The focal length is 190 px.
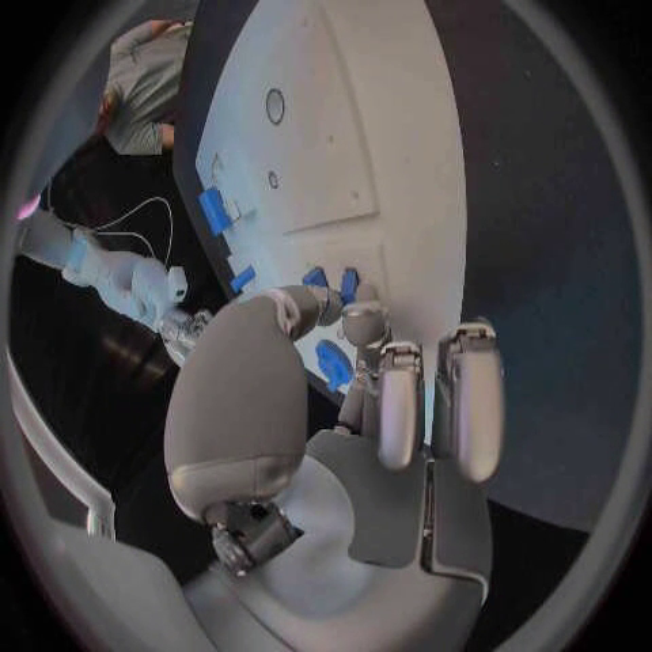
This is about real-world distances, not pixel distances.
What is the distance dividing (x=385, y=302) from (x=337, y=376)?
0.13 metres

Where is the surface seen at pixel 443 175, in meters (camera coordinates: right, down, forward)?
(0.058, -0.061, 0.070)

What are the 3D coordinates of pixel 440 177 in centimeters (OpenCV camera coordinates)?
(5.7, -6.1, 7.1)

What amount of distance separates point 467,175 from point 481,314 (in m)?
0.07

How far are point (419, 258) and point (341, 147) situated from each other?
0.236 ft

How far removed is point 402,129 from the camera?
0.226 feet

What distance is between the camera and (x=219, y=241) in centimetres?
39.3

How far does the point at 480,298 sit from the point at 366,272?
78mm

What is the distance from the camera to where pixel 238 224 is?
0.25 metres

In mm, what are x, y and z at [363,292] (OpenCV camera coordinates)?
(25, -20, 130)

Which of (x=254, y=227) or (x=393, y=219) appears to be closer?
(x=393, y=219)

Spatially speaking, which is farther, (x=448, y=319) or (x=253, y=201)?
(x=253, y=201)

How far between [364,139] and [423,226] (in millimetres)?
52

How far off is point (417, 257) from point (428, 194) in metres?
0.03

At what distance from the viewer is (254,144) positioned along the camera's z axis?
12.8 centimetres

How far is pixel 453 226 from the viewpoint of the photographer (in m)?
0.08

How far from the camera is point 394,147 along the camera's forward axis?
0.08 metres

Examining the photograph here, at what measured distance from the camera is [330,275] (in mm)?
156

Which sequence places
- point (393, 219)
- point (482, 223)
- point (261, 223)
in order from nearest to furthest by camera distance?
point (482, 223)
point (393, 219)
point (261, 223)

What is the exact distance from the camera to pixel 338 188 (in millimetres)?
104

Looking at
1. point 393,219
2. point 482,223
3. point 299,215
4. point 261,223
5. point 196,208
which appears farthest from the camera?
point 196,208

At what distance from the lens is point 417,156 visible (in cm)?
7.3
